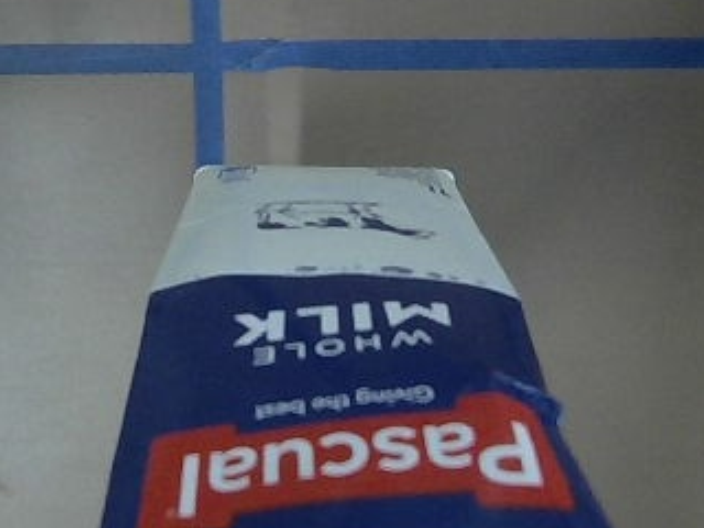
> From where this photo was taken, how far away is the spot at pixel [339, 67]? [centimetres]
The camera is 34.7 cm from the spot at pixel [339, 67].
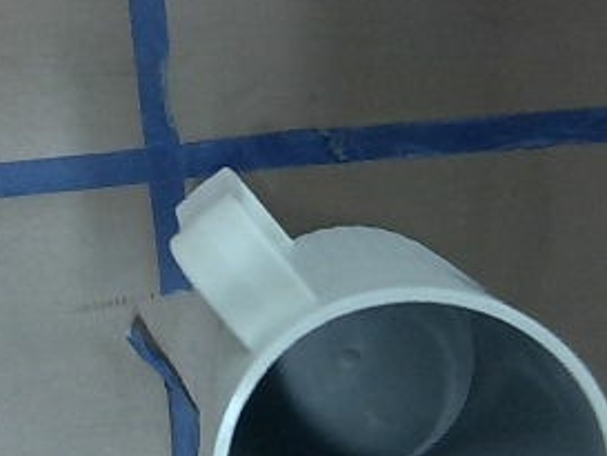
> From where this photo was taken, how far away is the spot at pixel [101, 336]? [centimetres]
The camera is 29.0 cm from the spot at pixel [101, 336].
